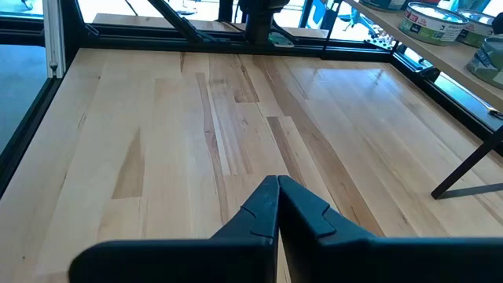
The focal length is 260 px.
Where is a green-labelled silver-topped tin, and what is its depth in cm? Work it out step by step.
Pixel: (432, 23)
Opposite edges: (404, 15), (459, 33)
Apparent span = sqrt((459 - 404)**2 + (33 - 15)**2) = 58 px
True span ~ 8.3 cm
Depth = focal length * true span / apparent span = 260 * 8.3 / 58 = 37.2 cm
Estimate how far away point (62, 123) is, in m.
0.35
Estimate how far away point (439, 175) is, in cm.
38.8
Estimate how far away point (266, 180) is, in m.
0.10
